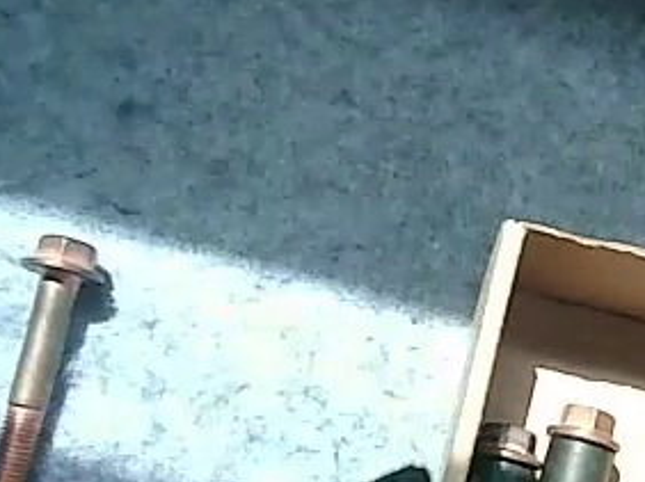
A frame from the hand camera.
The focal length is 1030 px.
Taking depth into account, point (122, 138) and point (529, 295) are 0.12 metres apart.
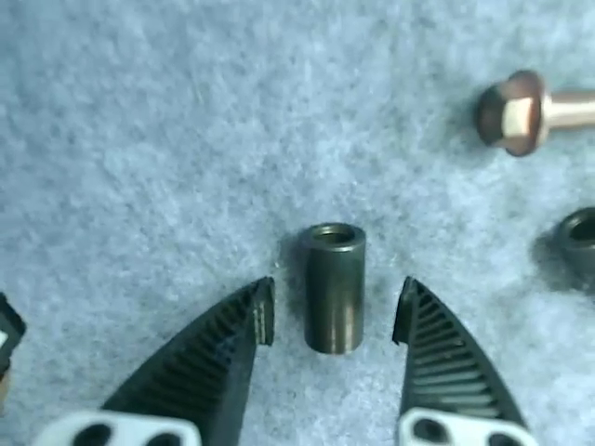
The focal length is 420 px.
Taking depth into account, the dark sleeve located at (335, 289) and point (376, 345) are 0.03 metres apart.
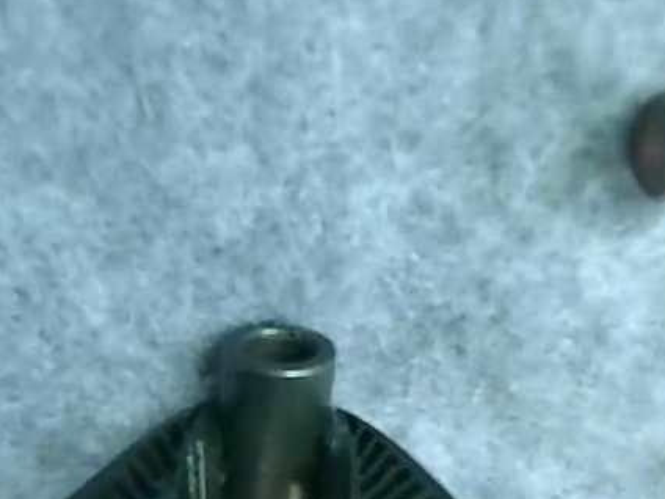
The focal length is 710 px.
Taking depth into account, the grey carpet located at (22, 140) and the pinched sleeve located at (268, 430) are 0.06 metres apart.
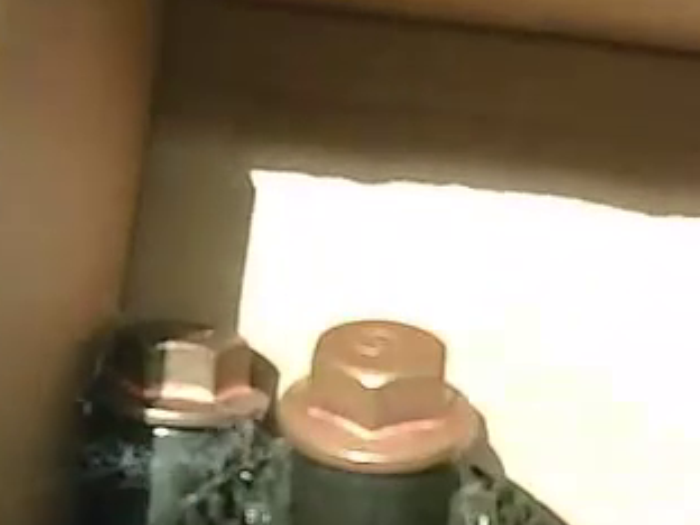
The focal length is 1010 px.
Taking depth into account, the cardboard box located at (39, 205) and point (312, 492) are 0.04 metres apart.
